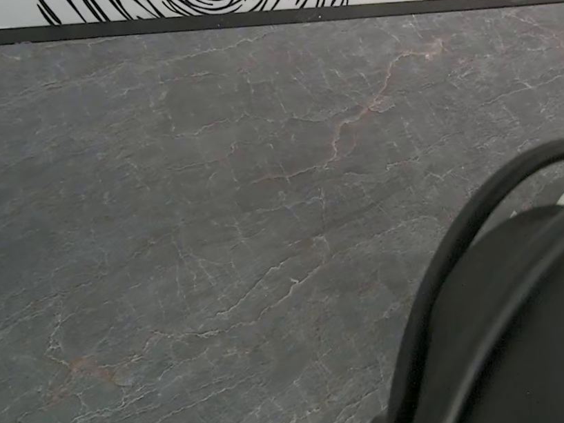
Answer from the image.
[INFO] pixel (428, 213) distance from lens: 40.1 cm
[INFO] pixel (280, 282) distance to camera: 38.8 cm
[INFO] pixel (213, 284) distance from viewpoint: 39.2 cm
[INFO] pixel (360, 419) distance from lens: 34.2 cm
